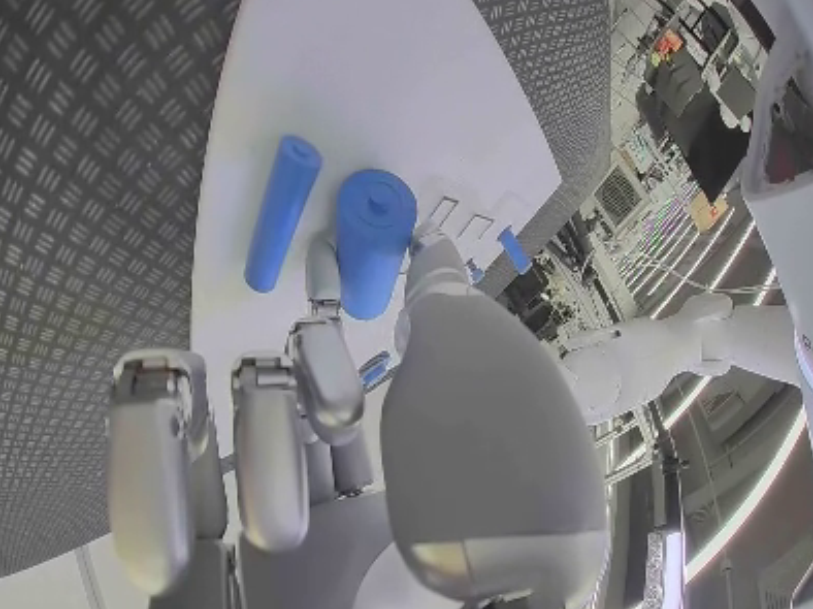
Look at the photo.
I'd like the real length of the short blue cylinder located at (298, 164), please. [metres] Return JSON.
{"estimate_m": 0.050}
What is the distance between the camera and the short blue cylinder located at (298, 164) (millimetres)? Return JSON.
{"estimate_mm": 75}
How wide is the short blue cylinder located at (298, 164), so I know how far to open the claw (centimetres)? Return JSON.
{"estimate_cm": 1.3}
